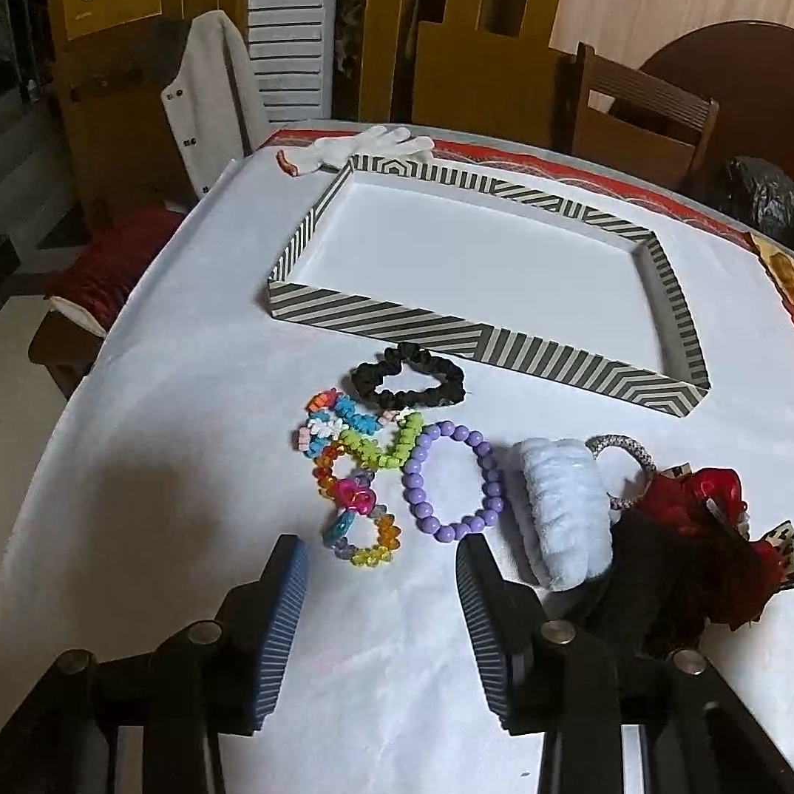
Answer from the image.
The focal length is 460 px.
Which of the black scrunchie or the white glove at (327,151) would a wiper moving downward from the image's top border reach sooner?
the white glove
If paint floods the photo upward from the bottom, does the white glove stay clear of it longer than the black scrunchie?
yes
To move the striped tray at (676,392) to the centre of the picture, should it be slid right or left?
left
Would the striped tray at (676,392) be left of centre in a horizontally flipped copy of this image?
yes
